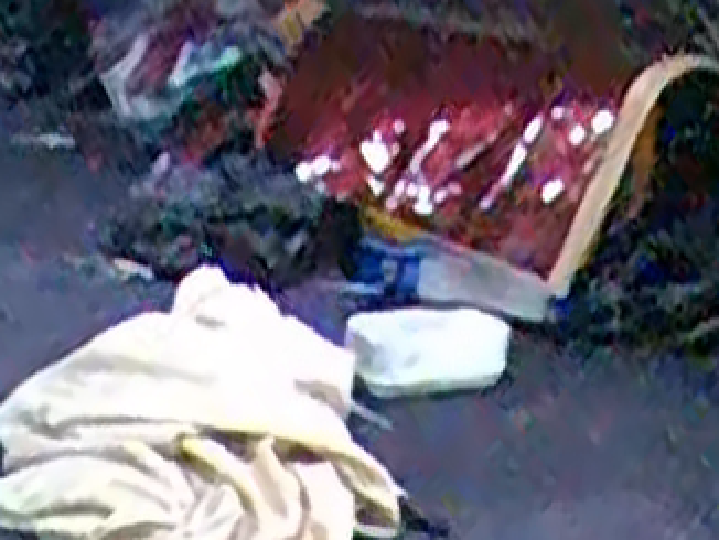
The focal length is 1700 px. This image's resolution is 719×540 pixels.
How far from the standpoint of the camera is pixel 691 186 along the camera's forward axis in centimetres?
144.5

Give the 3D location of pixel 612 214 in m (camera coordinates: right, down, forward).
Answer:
(0.213, -0.046, 1.451)

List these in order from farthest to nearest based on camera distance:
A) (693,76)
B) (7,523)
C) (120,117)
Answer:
(120,117), (693,76), (7,523)

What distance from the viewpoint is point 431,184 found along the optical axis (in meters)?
1.462

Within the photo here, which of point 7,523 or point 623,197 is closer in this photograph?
point 7,523

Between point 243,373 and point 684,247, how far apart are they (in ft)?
1.640

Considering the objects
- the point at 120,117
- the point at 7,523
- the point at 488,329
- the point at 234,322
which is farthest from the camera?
the point at 120,117

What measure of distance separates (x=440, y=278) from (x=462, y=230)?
0.264 ft

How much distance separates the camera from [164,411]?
103.4 centimetres

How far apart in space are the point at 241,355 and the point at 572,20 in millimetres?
527

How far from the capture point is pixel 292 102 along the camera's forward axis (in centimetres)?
145.2

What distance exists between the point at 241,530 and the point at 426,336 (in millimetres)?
347

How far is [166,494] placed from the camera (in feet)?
3.252

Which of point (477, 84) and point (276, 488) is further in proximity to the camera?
point (477, 84)

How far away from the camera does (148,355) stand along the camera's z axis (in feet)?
3.491

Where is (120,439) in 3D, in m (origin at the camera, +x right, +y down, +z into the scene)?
(-0.143, 0.101, 1.009)

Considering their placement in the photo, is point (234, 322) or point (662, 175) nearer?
point (234, 322)

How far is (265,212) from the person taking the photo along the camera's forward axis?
4.697 feet

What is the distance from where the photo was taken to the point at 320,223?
4.754 feet

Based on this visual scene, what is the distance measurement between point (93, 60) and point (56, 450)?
3.353 feet

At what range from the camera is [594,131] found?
1453 millimetres

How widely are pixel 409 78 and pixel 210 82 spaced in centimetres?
48.6

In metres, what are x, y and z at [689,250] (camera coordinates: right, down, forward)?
(0.273, -0.016, 1.429)
